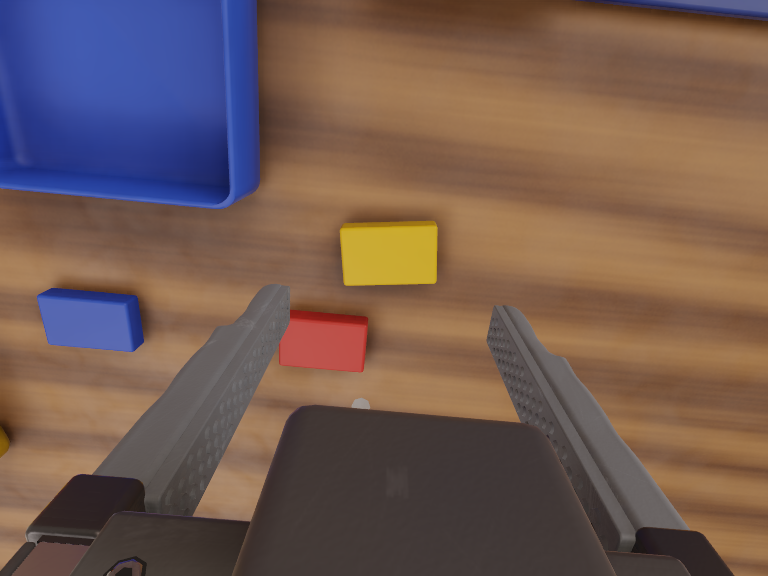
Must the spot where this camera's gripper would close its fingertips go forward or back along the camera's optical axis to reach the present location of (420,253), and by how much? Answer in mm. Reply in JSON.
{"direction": "forward", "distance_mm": 72}

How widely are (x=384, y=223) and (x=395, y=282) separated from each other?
0.035 metres

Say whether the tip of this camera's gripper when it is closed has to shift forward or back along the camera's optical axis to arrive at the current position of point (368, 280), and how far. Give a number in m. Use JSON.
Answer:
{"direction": "forward", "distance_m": 0.079}

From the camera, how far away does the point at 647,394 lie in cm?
29.1

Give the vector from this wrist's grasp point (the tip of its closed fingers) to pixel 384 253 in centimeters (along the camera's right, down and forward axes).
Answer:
(-0.2, -3.1, 7.2)

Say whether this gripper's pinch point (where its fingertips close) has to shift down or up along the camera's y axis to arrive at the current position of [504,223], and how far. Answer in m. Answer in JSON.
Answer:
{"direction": "up", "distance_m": 0.049}

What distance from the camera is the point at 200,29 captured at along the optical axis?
209 millimetres

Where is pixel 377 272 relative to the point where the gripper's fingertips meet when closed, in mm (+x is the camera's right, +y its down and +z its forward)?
(-6, -20, 77)

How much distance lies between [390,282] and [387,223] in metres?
0.035

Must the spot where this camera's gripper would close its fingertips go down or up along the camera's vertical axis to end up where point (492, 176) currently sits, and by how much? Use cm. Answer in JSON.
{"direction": "up", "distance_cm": 7.4}

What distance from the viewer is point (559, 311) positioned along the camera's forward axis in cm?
26.8

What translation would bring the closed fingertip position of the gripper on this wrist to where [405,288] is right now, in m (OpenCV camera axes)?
(0.011, -0.010, 0.095)

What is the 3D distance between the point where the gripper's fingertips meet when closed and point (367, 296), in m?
0.099

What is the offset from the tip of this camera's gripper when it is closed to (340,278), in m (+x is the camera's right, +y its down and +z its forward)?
(-0.030, -0.016, 0.094)

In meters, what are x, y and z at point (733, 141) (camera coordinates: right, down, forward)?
(0.192, -0.080, 0.227)

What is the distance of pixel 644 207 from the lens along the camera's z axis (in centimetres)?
24.2

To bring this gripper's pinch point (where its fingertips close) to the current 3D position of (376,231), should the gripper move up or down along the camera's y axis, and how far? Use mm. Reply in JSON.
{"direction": "up", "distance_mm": 43}

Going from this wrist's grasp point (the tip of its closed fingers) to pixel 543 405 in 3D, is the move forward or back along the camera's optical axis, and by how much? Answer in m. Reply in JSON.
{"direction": "back", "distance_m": 0.058}

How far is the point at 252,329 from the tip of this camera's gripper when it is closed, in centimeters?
5.9

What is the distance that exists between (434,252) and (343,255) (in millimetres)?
53
